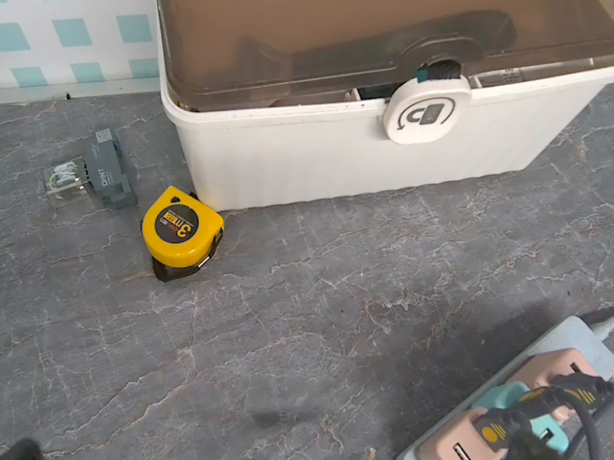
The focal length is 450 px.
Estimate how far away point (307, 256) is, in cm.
38.4
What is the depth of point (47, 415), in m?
0.320
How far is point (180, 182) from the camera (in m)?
0.413
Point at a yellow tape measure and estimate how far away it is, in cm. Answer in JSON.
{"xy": [180, 222], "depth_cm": 36.5}
